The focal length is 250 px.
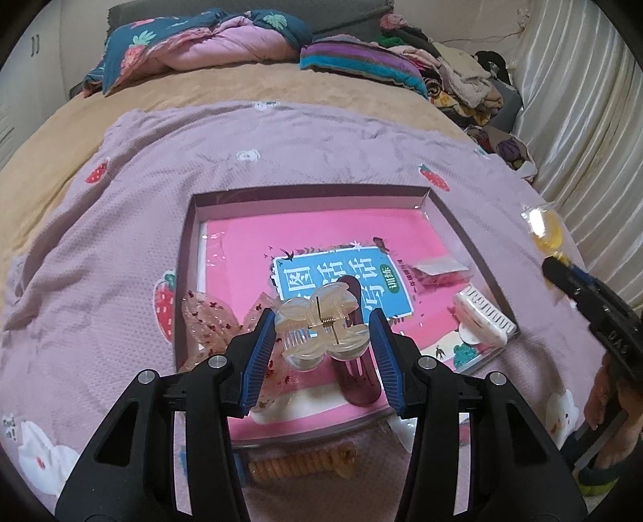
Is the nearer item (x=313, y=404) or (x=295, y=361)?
(x=295, y=361)

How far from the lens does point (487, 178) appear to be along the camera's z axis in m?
0.46

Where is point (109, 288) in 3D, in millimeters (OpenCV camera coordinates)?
(-206, 32, 174)

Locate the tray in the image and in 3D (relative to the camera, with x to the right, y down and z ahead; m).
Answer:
[314, 197], at (-0.008, -0.067, 0.276)

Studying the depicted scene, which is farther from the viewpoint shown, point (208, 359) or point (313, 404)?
point (313, 404)

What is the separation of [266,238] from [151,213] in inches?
5.49

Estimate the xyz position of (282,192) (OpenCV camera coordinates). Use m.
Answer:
(-0.042, -0.069, 0.262)

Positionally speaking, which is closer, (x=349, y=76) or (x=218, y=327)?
(x=218, y=327)

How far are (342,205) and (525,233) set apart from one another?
0.37 metres

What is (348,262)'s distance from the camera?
0.814 ft

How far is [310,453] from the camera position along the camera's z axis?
13.0 centimetres

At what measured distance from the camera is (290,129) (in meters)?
0.40

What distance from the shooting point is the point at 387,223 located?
0.987 ft

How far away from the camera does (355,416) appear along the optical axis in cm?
15.8

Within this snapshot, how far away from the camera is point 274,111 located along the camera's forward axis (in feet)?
1.42

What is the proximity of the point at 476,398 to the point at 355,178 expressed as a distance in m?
0.32

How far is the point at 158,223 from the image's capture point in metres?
0.23

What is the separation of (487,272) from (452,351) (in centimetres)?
10.3
